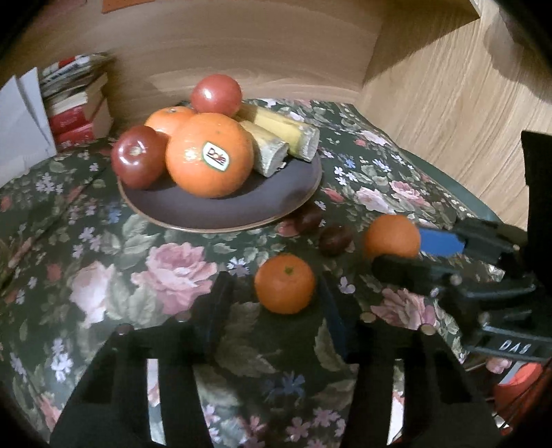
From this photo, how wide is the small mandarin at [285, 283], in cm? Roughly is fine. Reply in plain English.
The real-world width of the small mandarin at [285, 283] is close to 3 cm.
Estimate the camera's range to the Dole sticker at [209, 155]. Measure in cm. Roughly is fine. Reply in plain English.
Looking through the camera, the Dole sticker at [209, 155] is about 12 cm away.
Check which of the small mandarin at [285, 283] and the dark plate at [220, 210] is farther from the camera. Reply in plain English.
Between the small mandarin at [285, 283] and the dark plate at [220, 210], the more distant from the lens is the dark plate.
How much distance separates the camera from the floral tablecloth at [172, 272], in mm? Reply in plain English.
The distance between the lens and the floral tablecloth at [172, 272] is 123 mm.
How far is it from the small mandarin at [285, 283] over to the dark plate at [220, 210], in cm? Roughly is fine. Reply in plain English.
As the crow flies, the small mandarin at [285, 283] to the dark plate at [220, 210] is 8 cm.
